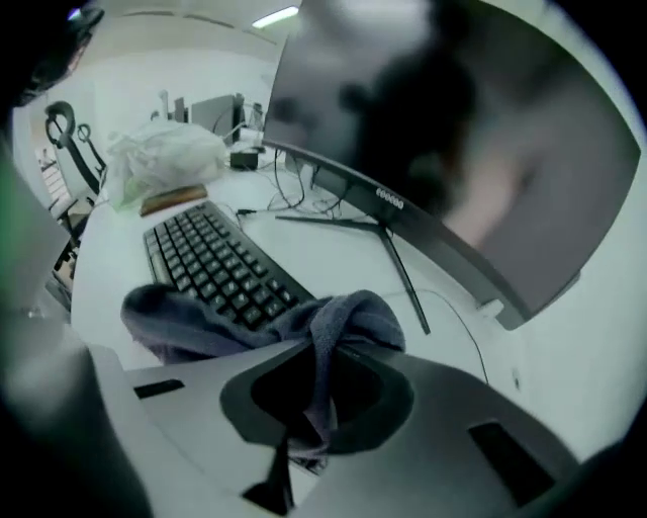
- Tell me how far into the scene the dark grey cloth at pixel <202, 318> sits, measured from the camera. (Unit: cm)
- Approximately 12.8 centimeters.
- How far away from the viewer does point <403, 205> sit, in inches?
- 7.5 inches from the camera.
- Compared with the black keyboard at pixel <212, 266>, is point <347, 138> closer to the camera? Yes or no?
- no
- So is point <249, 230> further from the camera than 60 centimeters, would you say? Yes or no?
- no
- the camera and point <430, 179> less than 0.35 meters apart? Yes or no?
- yes
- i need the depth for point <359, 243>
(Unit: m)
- Approximately 0.281 meters.
